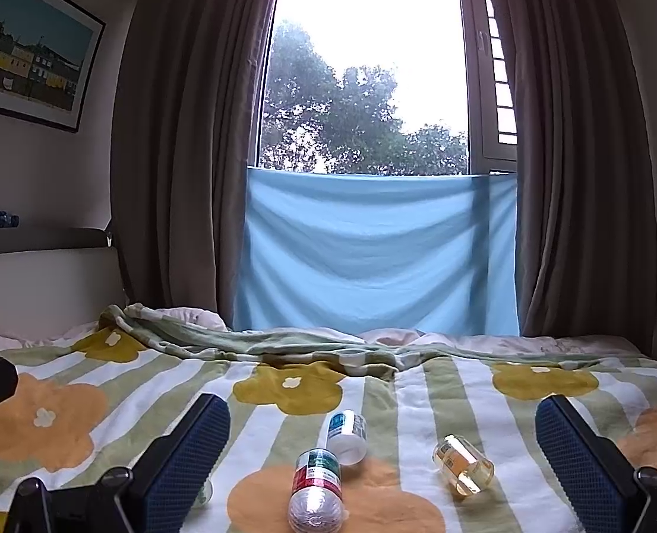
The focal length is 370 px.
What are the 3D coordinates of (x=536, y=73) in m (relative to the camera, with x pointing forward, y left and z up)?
(1.041, -0.722, 0.733)

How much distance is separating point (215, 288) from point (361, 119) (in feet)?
2.751

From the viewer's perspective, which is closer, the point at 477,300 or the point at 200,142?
the point at 200,142

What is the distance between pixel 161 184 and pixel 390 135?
0.871m

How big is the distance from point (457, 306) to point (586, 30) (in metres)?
1.291

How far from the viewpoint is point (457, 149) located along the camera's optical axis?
1.310 meters

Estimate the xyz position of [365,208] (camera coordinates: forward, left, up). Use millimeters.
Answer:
(1315, -130, 213)

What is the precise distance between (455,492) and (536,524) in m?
0.125

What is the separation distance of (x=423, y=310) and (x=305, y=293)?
17.37 inches

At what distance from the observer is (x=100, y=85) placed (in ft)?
3.644

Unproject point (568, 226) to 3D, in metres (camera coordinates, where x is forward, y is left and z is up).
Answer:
(1.023, -0.791, 0.150)

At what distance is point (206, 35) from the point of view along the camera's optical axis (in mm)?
1104

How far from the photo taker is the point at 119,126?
3.903 ft

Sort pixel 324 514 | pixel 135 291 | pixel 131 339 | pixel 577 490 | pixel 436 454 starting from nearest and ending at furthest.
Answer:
1. pixel 577 490
2. pixel 324 514
3. pixel 436 454
4. pixel 131 339
5. pixel 135 291

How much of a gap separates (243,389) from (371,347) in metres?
0.328

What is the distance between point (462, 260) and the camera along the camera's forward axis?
1.280 m

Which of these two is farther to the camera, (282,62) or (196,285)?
(282,62)

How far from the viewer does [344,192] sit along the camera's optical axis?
1.319m

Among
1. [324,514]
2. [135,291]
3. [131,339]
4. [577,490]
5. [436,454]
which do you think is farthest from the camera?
[135,291]

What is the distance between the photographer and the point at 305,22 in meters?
1.326

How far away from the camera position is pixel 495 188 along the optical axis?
1.246m

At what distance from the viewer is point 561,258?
1.027m

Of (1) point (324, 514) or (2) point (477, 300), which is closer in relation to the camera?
(1) point (324, 514)
